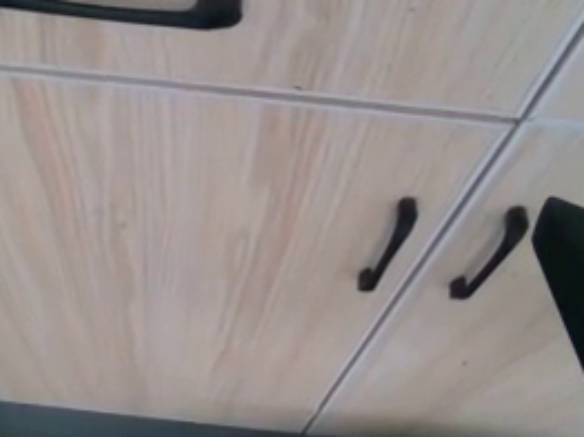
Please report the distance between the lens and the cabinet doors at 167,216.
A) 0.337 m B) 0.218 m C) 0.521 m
C
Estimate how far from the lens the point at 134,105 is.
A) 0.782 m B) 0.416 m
B
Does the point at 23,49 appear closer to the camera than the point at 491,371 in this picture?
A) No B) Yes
B
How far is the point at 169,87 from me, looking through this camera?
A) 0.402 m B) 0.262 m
A
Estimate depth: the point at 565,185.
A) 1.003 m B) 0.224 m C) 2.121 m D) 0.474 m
D
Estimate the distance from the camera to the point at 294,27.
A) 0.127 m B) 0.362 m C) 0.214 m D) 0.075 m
B
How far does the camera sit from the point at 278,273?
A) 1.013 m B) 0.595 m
B
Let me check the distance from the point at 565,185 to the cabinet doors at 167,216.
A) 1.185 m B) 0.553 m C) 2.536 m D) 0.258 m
D
